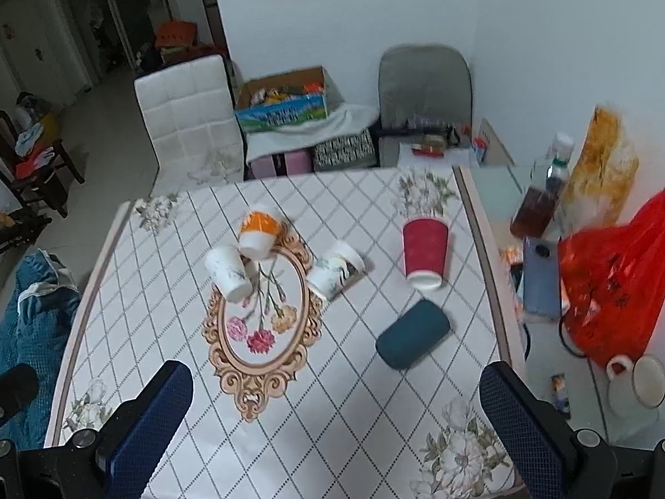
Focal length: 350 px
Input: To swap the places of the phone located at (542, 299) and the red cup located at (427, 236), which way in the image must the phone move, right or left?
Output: Left.
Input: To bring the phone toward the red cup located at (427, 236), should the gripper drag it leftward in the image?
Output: Yes.
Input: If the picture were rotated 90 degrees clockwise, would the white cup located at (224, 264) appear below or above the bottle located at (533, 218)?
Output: Above.
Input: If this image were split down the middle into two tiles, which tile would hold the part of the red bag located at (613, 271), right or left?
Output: Right.
